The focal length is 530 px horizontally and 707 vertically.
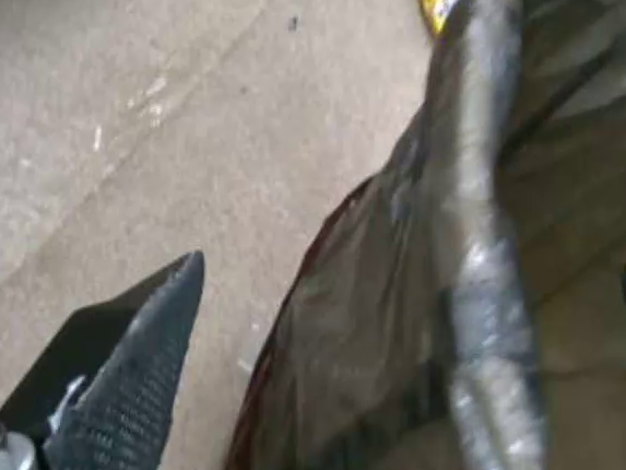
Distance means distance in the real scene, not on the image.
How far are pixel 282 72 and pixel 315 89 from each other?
3.1 cm

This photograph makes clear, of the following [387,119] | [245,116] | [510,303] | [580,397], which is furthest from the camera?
[387,119]

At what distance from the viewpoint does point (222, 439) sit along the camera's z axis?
310 mm

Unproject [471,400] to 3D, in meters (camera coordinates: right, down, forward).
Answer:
(0.024, 0.019, 0.080)

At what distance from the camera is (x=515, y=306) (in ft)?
0.279

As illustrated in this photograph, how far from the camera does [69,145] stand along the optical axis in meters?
0.334

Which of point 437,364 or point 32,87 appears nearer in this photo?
point 437,364

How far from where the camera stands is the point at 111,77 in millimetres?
369

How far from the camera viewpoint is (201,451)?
0.302 metres

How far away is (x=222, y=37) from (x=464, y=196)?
0.373 meters

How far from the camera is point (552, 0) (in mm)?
160

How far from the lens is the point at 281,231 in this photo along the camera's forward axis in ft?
1.290

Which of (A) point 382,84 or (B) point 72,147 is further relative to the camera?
(A) point 382,84

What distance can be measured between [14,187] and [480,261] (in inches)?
11.56

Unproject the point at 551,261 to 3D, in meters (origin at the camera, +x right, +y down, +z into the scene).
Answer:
(0.125, 0.011, 0.271)

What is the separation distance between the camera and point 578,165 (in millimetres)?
238

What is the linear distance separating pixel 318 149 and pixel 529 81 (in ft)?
0.834

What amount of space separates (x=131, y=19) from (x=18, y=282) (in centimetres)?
17.5

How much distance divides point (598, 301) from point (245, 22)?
12.53 inches

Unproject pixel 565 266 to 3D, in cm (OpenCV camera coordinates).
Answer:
(13.2, 1.2, 27.0)

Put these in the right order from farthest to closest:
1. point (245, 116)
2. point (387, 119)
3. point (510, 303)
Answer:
point (387, 119) > point (245, 116) > point (510, 303)

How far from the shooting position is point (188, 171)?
14.66 inches

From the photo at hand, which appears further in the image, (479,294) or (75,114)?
(75,114)
